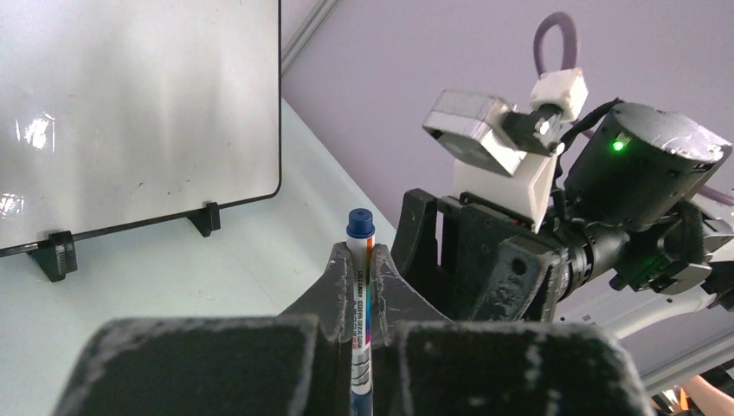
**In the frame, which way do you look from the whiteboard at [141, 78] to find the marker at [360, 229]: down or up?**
Down.

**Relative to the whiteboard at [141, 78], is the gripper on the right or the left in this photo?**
Right.

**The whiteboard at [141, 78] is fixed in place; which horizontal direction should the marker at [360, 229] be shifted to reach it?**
Left.

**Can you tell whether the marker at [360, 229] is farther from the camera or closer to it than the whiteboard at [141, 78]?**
Closer.

